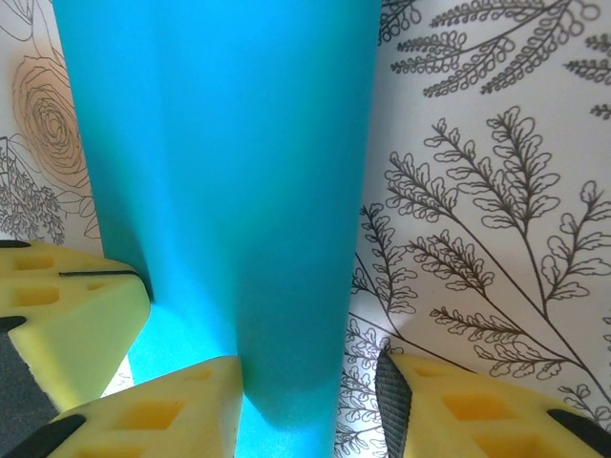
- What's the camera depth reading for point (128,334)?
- 111 millimetres
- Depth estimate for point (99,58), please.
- 90 millimetres
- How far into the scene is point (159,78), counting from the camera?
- 82 millimetres
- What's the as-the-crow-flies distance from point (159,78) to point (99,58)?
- 22 millimetres
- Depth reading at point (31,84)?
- 110 millimetres
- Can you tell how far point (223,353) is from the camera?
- 104 millimetres
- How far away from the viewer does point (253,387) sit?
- 103 millimetres
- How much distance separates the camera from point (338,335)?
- 90 millimetres
